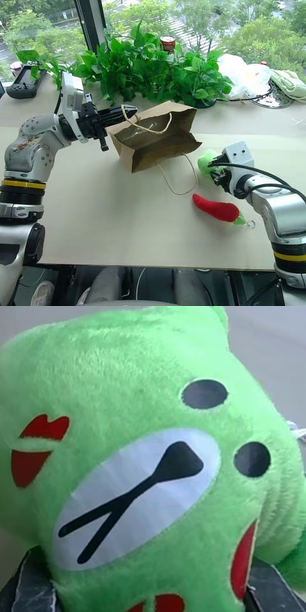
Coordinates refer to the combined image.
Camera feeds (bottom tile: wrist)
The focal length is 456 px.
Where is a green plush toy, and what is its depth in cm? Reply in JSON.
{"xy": [142, 505], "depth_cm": 7.0}
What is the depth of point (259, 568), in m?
0.07
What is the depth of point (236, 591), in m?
0.07
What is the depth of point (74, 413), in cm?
8.0
